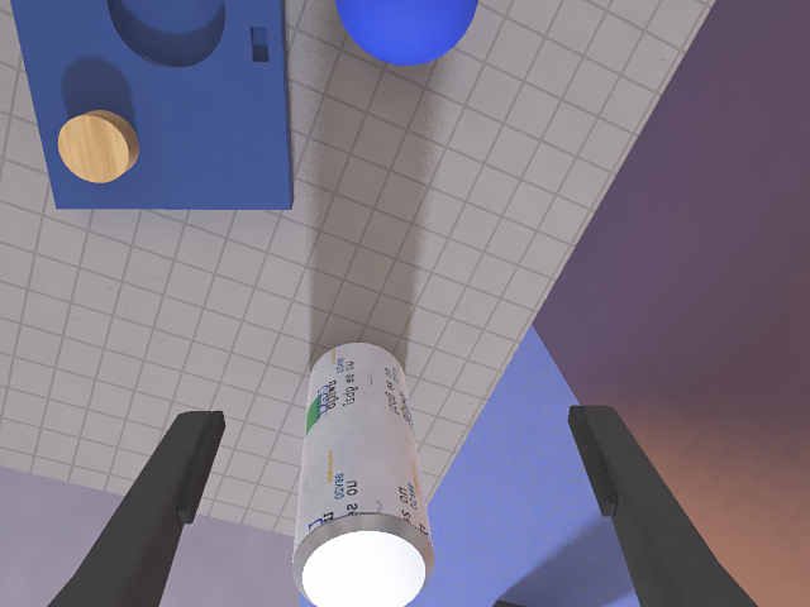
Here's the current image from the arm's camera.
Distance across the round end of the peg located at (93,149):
1 in
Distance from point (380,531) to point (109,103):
8 in
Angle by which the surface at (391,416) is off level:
90°
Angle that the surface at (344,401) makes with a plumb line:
0°
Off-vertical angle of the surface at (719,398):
0°
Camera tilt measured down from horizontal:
64°
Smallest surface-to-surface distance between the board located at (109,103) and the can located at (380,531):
3 in
